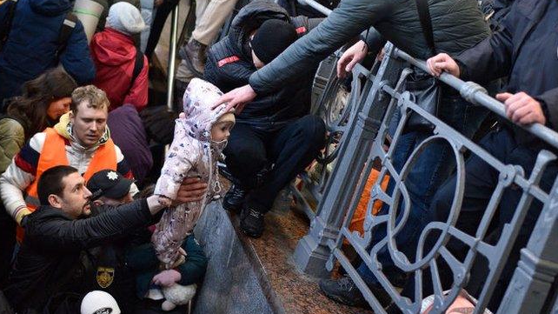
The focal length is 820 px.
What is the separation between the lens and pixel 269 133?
5023 mm

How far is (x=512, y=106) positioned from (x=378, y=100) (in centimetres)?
120

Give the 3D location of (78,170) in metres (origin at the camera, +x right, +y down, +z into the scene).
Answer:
(-1.23, 0.08, 4.97)

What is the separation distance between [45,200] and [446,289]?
224 centimetres

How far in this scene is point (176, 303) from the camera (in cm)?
519

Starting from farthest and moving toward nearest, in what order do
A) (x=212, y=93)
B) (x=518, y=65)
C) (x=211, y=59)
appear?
(x=211, y=59)
(x=212, y=93)
(x=518, y=65)

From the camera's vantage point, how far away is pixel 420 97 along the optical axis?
4.03 metres

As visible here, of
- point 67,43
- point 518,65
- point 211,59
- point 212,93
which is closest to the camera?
point 518,65

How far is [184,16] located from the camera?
10362mm

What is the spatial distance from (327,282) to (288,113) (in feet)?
4.00

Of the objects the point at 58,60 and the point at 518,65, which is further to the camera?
the point at 58,60

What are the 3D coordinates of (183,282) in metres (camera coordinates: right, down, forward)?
(-0.60, 0.79, 5.17)

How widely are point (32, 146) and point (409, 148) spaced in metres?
2.24

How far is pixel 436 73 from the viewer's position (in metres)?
3.68

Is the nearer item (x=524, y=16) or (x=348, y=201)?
(x=524, y=16)

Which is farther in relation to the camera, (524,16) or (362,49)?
(362,49)

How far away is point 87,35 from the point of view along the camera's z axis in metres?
6.64

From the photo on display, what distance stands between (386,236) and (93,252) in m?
1.78

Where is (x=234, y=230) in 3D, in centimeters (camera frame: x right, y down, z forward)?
(-27, 45, 499)

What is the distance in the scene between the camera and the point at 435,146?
13.3ft

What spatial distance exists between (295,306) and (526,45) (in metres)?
1.65

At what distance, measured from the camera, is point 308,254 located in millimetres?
4454

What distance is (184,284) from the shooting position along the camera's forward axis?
519cm
